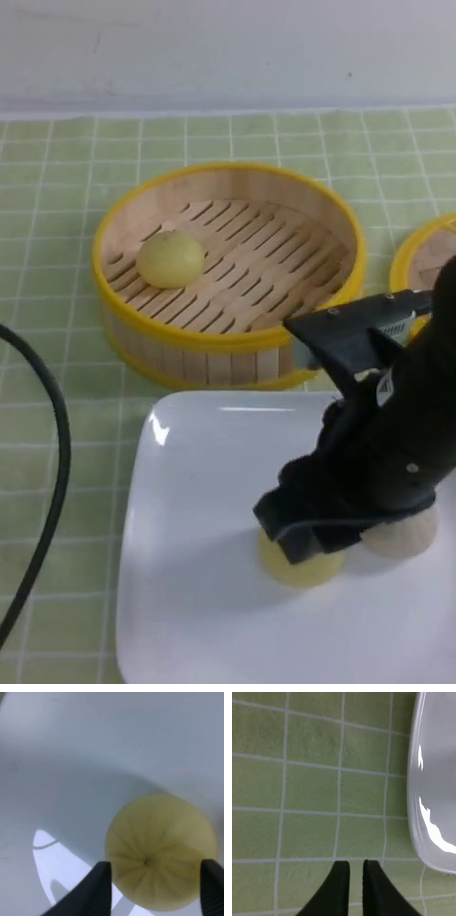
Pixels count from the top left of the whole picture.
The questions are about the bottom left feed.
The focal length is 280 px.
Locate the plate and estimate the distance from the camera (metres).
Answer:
[155,738], 0.150 metres

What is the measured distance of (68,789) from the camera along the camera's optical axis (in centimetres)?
17.3

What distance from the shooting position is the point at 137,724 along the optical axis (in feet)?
0.499

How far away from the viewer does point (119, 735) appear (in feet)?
0.510

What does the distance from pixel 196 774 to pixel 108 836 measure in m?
0.057

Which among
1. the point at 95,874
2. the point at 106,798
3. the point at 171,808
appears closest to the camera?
the point at 95,874

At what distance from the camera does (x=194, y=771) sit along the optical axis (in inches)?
5.76

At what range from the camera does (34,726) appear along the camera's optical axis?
0.553ft

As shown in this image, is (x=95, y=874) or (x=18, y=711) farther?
(x=18, y=711)

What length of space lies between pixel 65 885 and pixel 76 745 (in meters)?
0.087

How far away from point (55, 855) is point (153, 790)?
0.076 meters

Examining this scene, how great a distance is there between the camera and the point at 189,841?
0.397 feet

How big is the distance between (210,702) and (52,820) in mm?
113

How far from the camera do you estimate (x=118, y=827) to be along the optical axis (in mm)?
130

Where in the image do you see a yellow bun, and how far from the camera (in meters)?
(160, 853), 0.120 meters

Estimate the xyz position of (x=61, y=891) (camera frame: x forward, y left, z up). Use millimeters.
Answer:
(183, 32, -56)

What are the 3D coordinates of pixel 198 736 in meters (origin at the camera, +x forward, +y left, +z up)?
(0.143, -0.045, 0.035)

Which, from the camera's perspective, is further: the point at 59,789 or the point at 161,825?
the point at 59,789

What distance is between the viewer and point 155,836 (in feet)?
0.400
